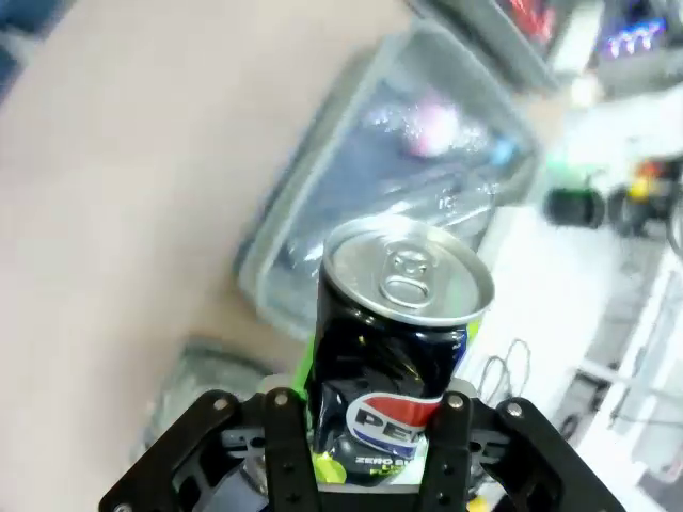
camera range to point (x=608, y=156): 22.9 inches
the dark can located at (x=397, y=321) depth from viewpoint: 3.8 inches
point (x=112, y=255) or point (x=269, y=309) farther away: point (x=112, y=255)
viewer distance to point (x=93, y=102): 12.0 inches
